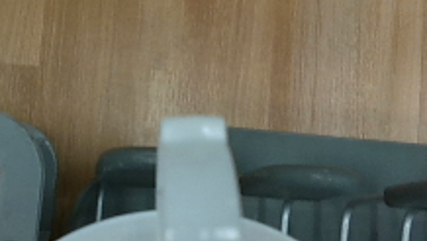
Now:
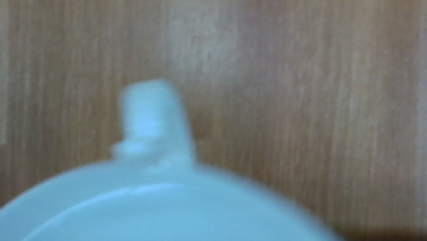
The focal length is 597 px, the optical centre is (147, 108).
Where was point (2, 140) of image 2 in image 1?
[36, 63]
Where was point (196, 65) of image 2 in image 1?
[159, 24]
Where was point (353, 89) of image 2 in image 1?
[253, 44]
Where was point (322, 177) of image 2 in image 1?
[232, 96]
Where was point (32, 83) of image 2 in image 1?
[57, 28]
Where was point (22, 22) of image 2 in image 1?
out of view
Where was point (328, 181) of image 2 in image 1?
[236, 99]
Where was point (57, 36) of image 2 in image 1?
[74, 0]
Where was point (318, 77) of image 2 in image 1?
[232, 35]
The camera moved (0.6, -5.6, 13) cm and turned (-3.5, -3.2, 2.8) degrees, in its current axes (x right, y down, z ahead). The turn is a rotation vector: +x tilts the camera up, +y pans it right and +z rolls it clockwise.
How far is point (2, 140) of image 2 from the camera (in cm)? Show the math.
In image 1: (36, 63)
Lens distortion: small
Corrected for the turn = (36, 63) rotated by (3.5, 3.2, -2.8) degrees = (67, 31)
Shift in y = 31 − 140 = -109 px
Pixels from centre = 31 − 108 = -77 px
Depth = (focal length × move down − pixels from centre × move ahead) ÷ shift = (597 × (-5.6) − (-77) × 13) ÷ (-109) = (-3343.2 − (-1001)) ÷ (-109) = -2342.2 ÷ (-109) = 21.5 cm
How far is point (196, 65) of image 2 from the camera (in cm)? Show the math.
In image 1: (159, 24)
Lens distortion: small
Corrected for the turn = (159, 24) rotated by (3.5, 3.2, -2.8) degrees = (188, -15)
Shift in y = -15 − 65 = -80 px
Pixels from centre = -15 − 108 = -123 px
Depth = (focal length × move down − pixels from centre × move ahead) ÷ shift = (597 × (-5.6) − (-123) × 13) ÷ (-80) = (-3343.2 − (-1599)) ÷ (-80) = -1744.2 ÷ (-80) = 21.8 cm
